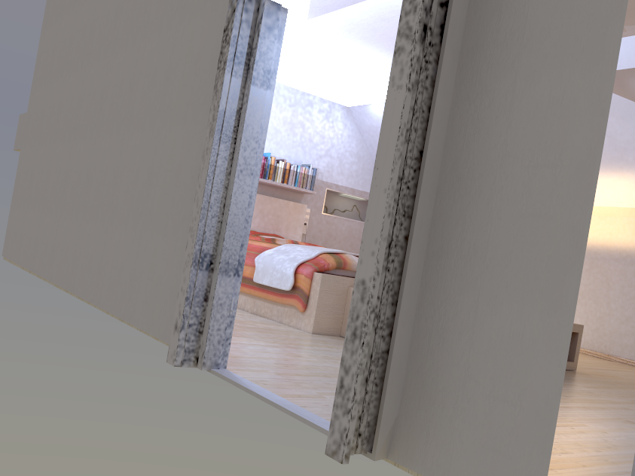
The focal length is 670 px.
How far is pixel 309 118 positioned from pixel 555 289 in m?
6.26

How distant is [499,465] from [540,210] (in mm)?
537

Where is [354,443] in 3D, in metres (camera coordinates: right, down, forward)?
(0.09, 0.49, 1.60)

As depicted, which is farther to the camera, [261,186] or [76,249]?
[261,186]

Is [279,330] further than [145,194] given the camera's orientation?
Yes

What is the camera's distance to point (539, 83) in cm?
145

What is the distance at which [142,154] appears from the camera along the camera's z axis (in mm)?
3341

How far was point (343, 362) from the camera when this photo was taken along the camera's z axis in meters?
1.56

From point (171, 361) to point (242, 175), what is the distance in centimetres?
69

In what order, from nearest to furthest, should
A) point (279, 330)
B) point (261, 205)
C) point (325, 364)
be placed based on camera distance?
point (325, 364), point (279, 330), point (261, 205)

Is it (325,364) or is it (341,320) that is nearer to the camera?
(325,364)

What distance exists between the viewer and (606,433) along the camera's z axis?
240 cm

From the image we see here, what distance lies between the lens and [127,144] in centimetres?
354

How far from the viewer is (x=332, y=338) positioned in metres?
3.86

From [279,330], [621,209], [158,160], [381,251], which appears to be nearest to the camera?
[381,251]

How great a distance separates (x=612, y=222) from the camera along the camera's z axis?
5.83m

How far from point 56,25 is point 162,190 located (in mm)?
3006

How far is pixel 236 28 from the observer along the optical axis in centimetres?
233

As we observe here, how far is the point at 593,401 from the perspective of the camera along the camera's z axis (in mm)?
3145

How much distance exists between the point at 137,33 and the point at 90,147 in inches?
31.6

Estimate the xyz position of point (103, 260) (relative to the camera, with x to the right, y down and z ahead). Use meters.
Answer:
(-1.14, 0.12, 3.58)

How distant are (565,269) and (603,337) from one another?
16.0ft

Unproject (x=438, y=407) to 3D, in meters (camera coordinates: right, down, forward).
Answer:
(0.28, 0.39, 1.53)
